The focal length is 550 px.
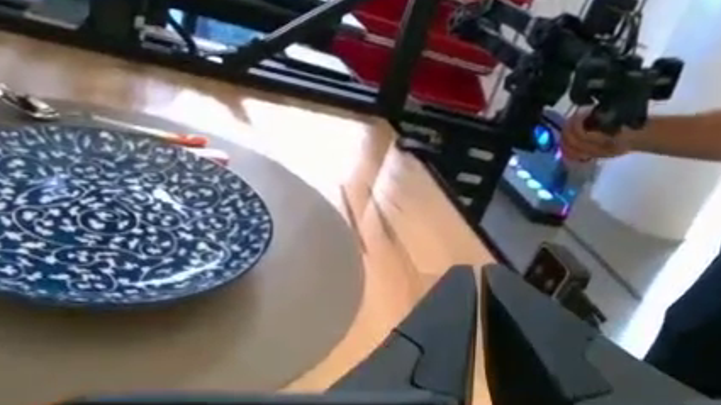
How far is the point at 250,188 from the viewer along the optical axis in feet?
1.406

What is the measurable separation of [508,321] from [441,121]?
0.812 meters

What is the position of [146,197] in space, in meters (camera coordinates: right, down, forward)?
(-0.149, -0.004, 0.409)

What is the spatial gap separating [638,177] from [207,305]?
3.279m

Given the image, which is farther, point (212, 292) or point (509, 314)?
point (212, 292)

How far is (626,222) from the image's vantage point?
3.120m

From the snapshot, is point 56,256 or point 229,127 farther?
point 229,127

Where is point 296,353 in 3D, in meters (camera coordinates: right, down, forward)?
(-0.036, 0.086, 0.320)

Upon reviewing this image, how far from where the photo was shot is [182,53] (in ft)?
2.286

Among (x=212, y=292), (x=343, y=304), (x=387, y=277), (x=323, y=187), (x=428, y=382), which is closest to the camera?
(x=428, y=382)

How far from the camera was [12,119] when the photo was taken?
45.8cm

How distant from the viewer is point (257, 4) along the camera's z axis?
1048 millimetres

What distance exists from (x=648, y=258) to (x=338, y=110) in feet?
8.506

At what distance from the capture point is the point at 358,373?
2.50 inches

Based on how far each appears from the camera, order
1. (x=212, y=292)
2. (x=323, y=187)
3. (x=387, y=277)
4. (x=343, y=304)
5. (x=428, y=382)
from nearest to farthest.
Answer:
(x=428, y=382) → (x=212, y=292) → (x=343, y=304) → (x=387, y=277) → (x=323, y=187)

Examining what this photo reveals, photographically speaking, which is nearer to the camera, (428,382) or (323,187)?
(428,382)

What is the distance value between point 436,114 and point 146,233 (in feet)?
1.898

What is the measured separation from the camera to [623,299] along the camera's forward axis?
227.6 centimetres

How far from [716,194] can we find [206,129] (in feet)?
11.080

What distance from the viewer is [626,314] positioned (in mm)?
2183

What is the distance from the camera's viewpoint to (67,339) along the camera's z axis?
0.941ft

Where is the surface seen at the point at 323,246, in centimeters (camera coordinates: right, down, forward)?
(-2.7, 3.3, 42.2)

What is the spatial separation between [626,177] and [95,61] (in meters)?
3.131
